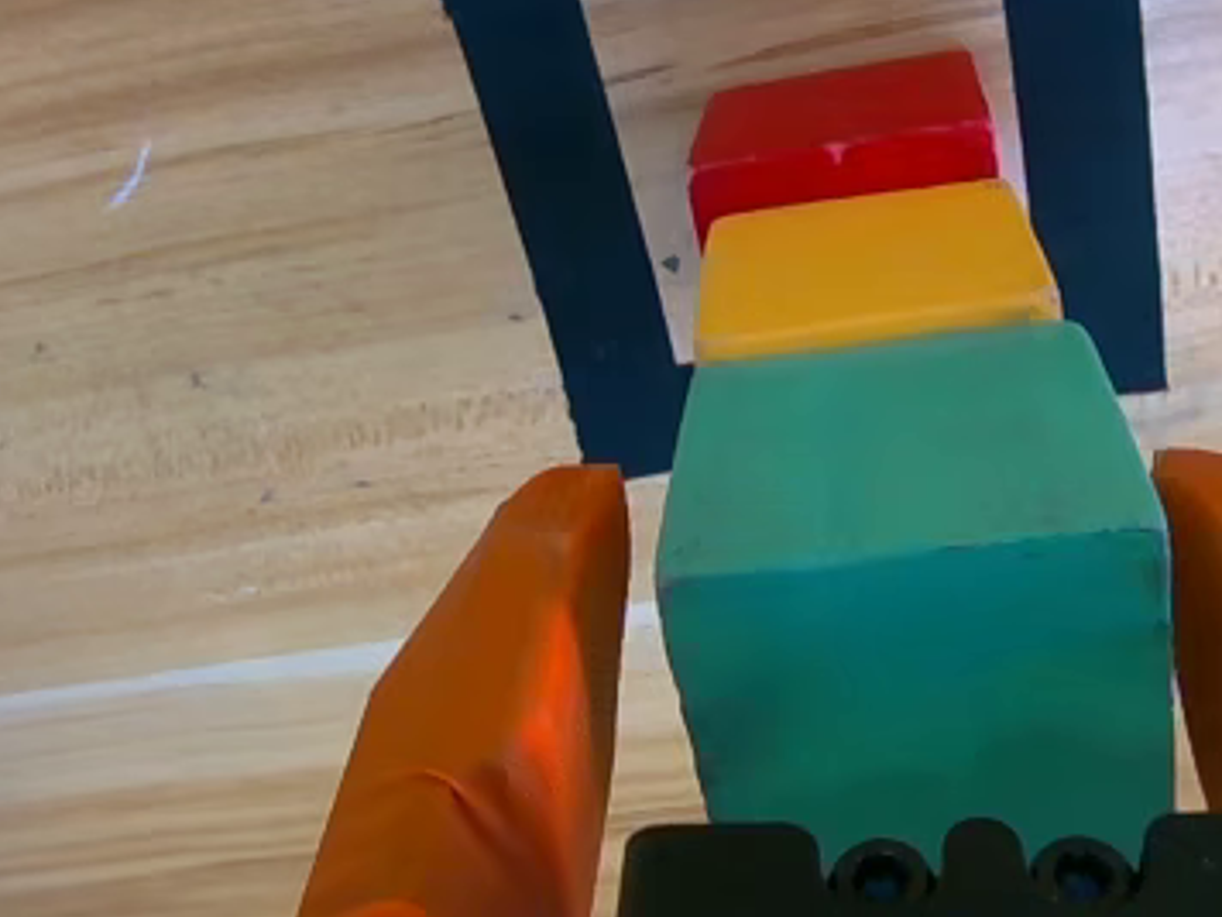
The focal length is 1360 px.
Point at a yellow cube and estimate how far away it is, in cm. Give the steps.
Pixel: (928, 259)
Endpoints: (703, 290), (1037, 247)
Apparent size = √((1037 − 703)² + (290 − 247)²) = 337 px
Actual size ≈ 3.7 cm
Distance from the camera = focal length × actual size / apparent size = 1360 × 3.7 / 337 = 14.9 cm
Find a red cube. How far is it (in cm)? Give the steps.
Pixel: (883, 128)
Endpoints: (693, 169), (988, 105)
Apparent size = √((988 − 693)² + (169 − 105)²) = 302 px
Actual size ≈ 3.9 cm
Distance from the camera = focal length × actual size / apparent size = 1360 × 3.9 / 302 = 17.6 cm
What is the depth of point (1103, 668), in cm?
11.6
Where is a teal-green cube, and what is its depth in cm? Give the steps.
Pixel: (914, 551)
Endpoints: (661, 602), (1169, 588)
Apparent size = √((1169 − 661)² + (602 − 588)²) = 508 px
Actual size ≈ 4.2 cm
Distance from the camera = focal length × actual size / apparent size = 1360 × 4.2 / 508 = 11.2 cm
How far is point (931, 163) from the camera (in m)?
0.171
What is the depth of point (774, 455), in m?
0.124
